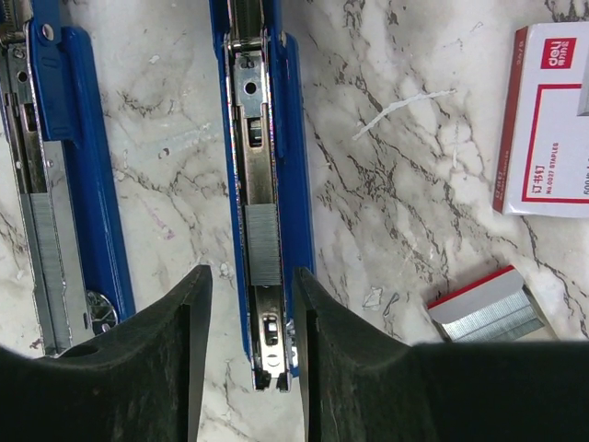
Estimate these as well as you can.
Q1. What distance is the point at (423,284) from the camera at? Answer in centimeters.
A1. approx. 18.0cm

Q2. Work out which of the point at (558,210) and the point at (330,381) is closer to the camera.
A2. the point at (330,381)

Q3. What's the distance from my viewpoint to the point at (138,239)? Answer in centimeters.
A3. approx. 18.9cm

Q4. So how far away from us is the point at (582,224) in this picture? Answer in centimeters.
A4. approx. 16.8cm

